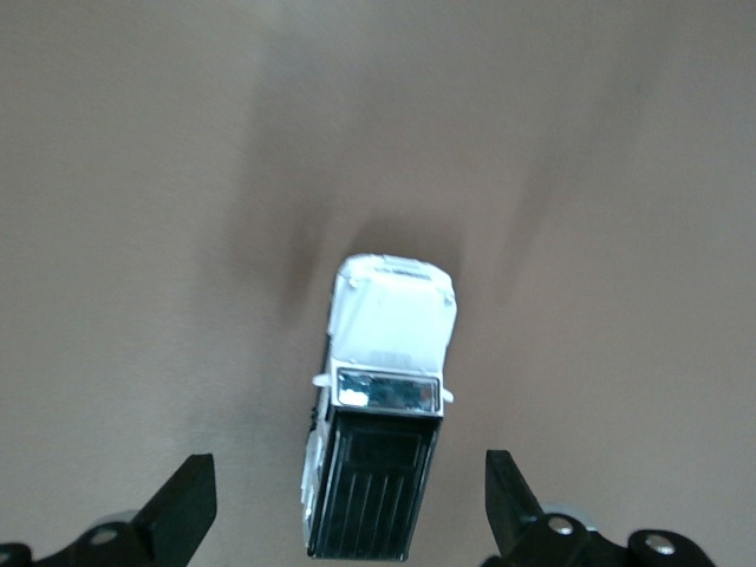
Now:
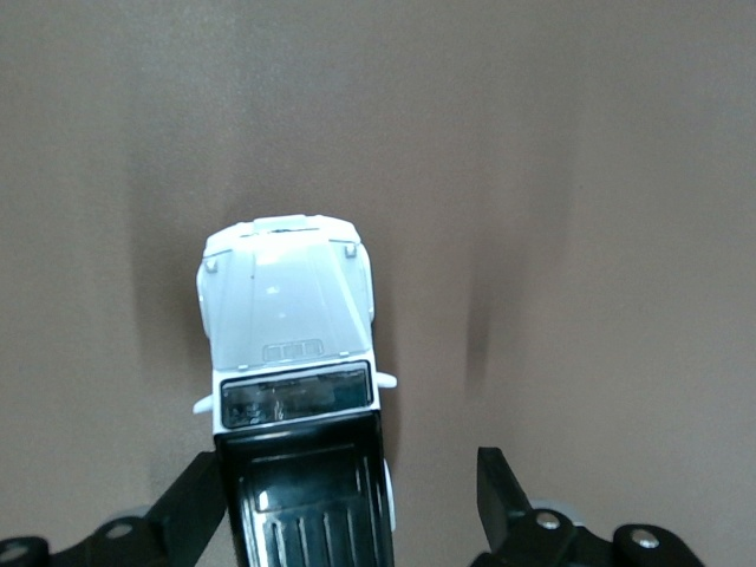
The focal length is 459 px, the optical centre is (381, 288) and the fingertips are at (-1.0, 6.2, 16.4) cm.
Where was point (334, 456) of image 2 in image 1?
[405, 439]
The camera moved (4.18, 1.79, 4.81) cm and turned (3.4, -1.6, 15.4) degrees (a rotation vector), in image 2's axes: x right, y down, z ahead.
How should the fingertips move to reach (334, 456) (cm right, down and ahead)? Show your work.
Match in image 1: (405, 439)
Lens distortion: small
With the camera's turn undone = (405, 439) rotated by (-3.4, 1.6, -15.4) degrees = (462, 456)
Parallax in x = 462 − 334 = 128 px
Pixels from centre = 462 − 381 = 81 px
Depth = (focal length × move right − pixels from centre × move ahead) / parallax = (459 × 4.18 − 81 × 4.81) / 128 = (1918.62 − 389.61) / 128 = 1529.01 / 128 = 11.9 cm
Right of the camera = (x − centre x) × depth / focal length = (334 − 381) × 11.9 / 459 = -1.2 cm
Down from the camera = (y − centre y) × depth / focal length = (456 − 288) × 11.9 / 459 = 4.4 cm
From the fingertips = (right, down, depth) − fingertips = (-1.2, 4.4, 11.9) − (-1.0, 6.2, 16.4) = (-0.2, -1.8, -4.5) cm
Between the fingers? no
